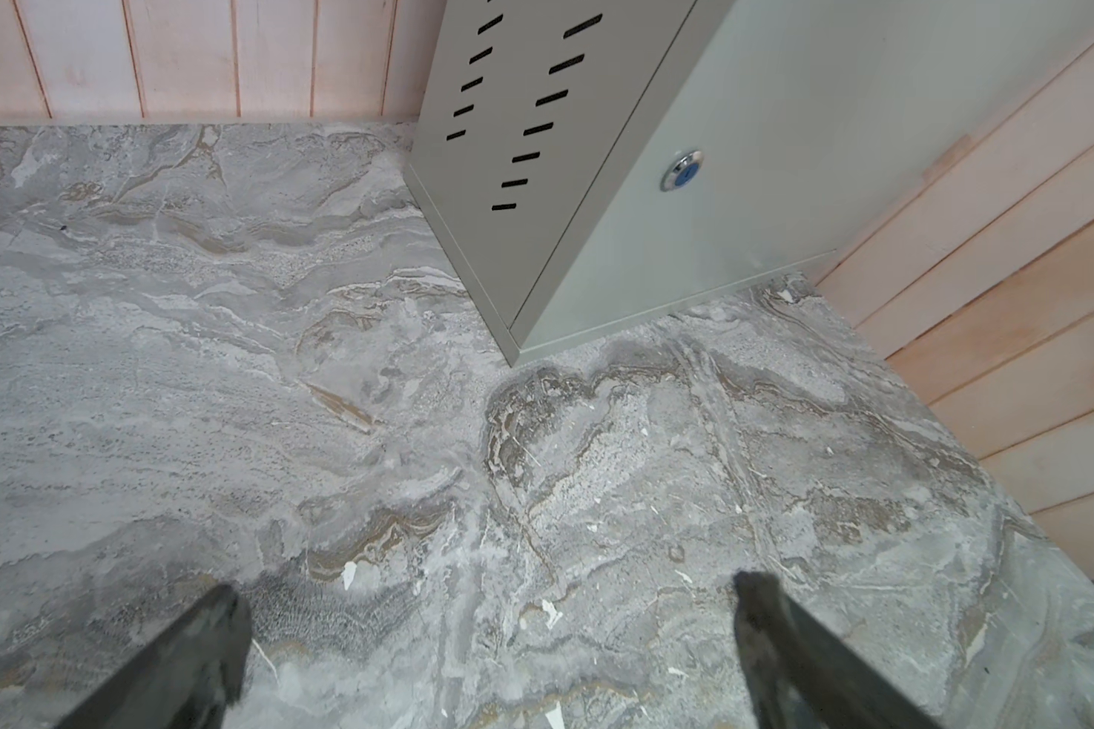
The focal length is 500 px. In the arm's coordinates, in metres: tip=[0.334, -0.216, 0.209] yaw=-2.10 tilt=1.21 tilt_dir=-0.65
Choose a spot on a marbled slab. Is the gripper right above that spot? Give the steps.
Marbled slab: at (147, 369)
Going straight down, the gripper lands at: (356, 720)
Offset right in the picture: about -0.148 m
Offset up in the picture: about 0.153 m
Picture right, in the arm's axes = (cos(yaw), sin(yaw)) = (cos(-2.10), sin(-2.10)) = (-0.505, -0.863)
Picture up, in the arm's axes = (-sin(yaw), cos(yaw)) = (0.863, -0.505)
Move = offset right * picture right + offset up * picture up = -0.148 * (-0.505, -0.863) + 0.153 * (0.863, -0.505) = (0.207, 0.050) m
New position = tip + move = (0.334, -0.216) + (0.207, 0.050) = (0.541, -0.166) m
Length of the move = sqrt(0.207^2 + 0.050^2) = 0.213 m
Lined up (within 0.02 m)? 0.213 >= 0.02, so no
